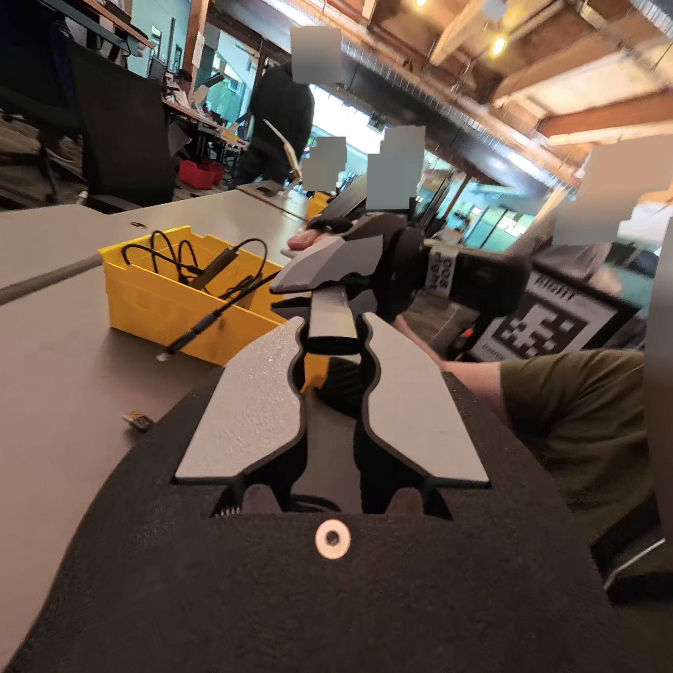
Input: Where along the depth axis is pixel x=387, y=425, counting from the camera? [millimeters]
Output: The depth is 75 mm.
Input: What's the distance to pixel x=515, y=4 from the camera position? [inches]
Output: 129.1 in, roughly.
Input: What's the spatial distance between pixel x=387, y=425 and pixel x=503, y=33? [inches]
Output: Straight line: 229.9 in.
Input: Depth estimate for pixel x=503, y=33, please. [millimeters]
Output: The depth is 3761 mm.
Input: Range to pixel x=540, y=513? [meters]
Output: Its depth is about 0.057 m.
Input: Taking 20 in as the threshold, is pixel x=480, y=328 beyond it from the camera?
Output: Yes.
